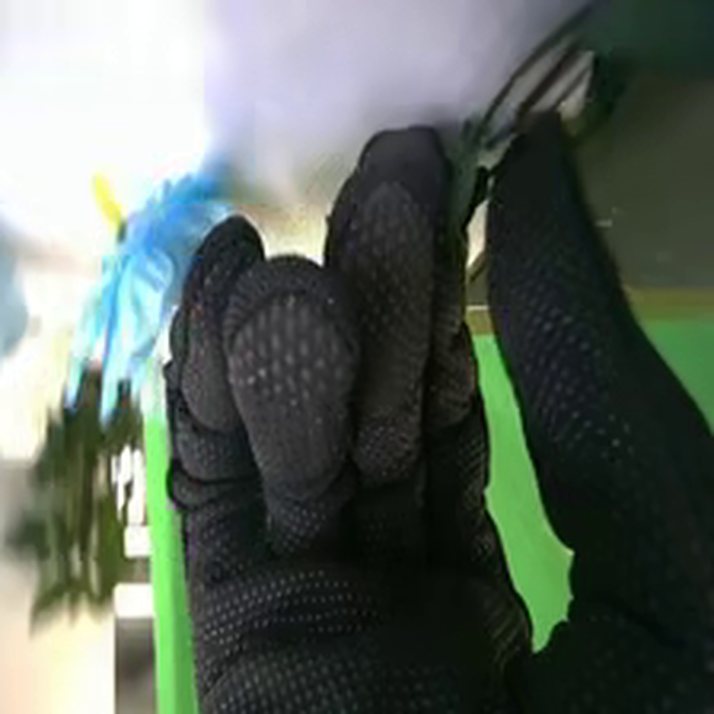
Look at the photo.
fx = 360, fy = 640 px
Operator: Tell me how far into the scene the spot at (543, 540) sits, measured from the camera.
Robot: ~1.157 meters
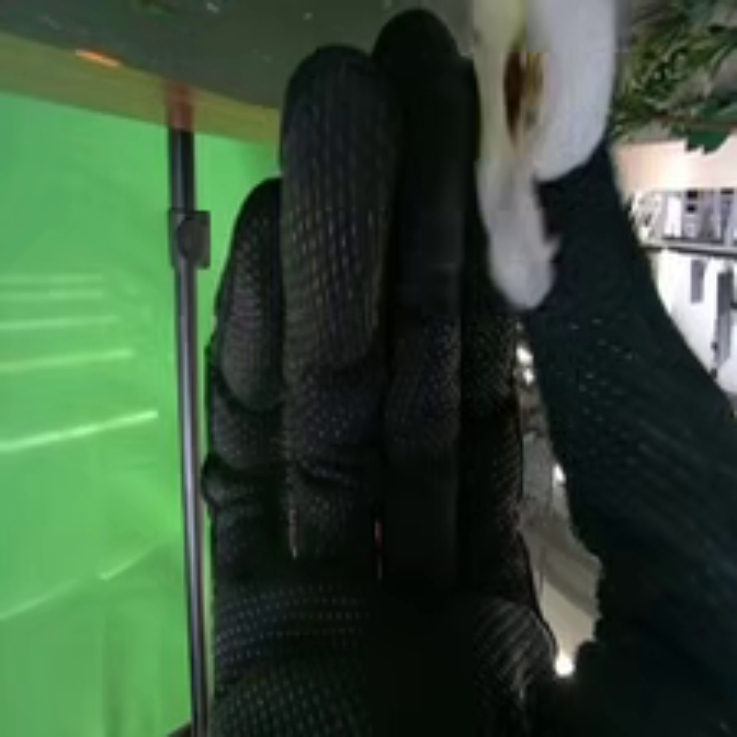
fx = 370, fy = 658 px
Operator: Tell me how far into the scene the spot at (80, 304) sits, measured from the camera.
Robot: ~0.970 meters
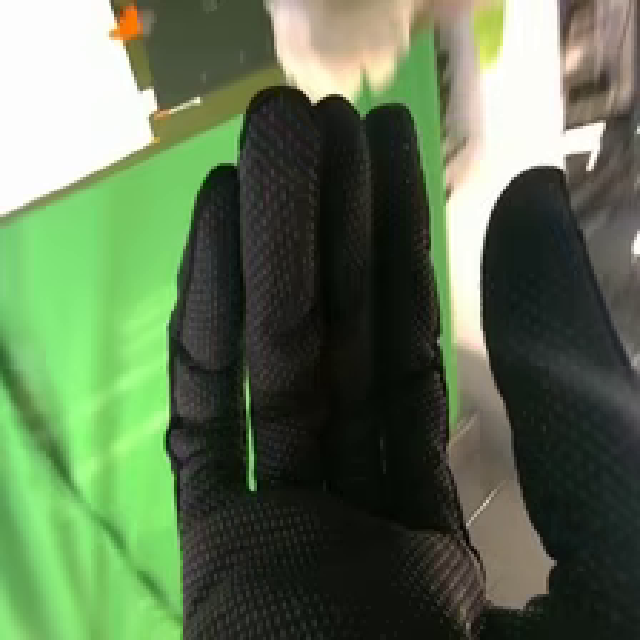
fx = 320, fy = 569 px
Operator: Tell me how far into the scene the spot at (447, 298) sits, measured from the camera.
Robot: ~1.618 meters
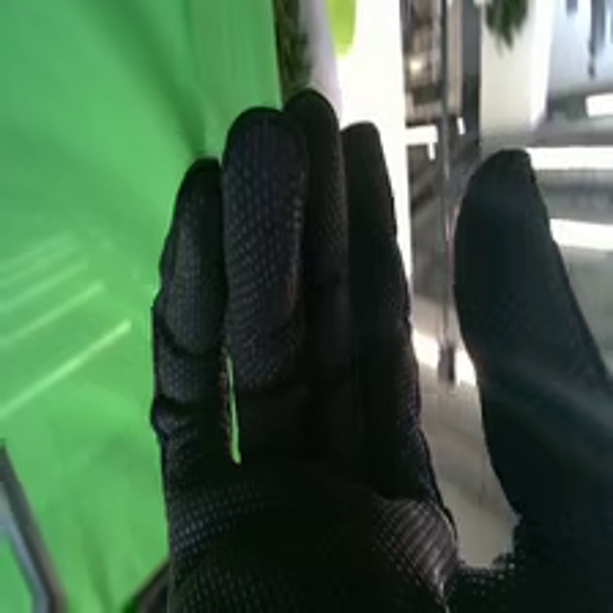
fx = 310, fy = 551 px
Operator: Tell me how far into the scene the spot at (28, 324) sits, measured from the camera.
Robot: ~0.921 meters
